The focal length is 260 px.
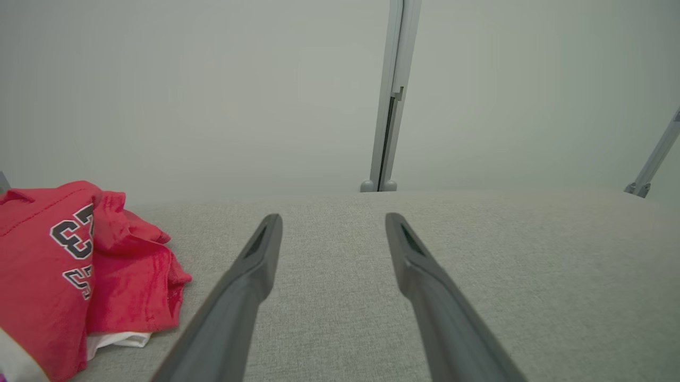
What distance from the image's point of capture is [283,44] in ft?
1.927

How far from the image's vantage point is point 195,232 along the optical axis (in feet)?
1.067

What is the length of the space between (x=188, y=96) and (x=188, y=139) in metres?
0.107

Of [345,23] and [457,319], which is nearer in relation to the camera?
[457,319]

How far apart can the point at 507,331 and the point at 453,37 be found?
0.675m

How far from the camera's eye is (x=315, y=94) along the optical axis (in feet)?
2.133

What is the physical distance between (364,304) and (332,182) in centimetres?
56.6

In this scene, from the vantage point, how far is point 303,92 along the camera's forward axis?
64.3 cm

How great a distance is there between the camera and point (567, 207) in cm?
44.5

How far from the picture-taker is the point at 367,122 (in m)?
0.707

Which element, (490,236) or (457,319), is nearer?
(457,319)

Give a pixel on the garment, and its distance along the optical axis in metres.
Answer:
(64, 265), 0.174 metres

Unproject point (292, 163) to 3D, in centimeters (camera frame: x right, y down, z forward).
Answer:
(-13.5, -11.0, 72.9)

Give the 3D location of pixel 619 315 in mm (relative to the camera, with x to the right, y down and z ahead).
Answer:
(265, 107, 235)

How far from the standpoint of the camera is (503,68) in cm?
68.4

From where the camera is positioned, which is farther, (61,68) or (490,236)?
(61,68)

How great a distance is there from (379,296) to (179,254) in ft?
0.723

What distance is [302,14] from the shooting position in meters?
0.565
